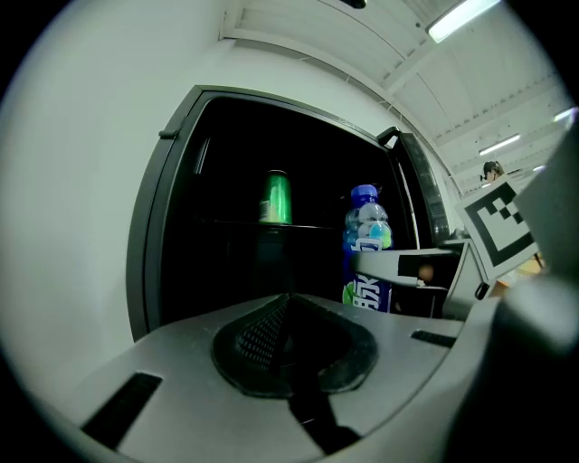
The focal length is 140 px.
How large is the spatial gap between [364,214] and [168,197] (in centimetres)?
20.5

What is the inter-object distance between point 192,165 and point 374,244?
213 mm

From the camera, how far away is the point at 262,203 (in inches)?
9.14

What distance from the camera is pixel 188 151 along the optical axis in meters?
0.103

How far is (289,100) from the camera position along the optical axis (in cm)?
15.0

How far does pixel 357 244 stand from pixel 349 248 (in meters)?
0.012

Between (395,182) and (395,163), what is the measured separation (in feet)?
0.155

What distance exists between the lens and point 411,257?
0.091 m

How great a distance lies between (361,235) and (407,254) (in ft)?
0.200

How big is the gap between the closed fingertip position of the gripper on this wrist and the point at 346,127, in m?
0.236

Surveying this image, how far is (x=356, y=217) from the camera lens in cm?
16.6

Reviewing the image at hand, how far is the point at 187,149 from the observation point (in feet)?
0.330

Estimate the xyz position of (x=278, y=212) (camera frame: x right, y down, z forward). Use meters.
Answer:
(-0.018, -0.027, 0.228)

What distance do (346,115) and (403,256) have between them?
1.225 metres

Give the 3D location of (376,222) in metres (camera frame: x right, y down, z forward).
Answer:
(0.106, -0.008, 0.148)

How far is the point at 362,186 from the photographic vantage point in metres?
0.176

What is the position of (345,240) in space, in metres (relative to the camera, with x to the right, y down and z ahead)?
(0.072, 0.016, 0.168)

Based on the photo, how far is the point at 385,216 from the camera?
0.506 feet

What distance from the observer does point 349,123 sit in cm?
18.5
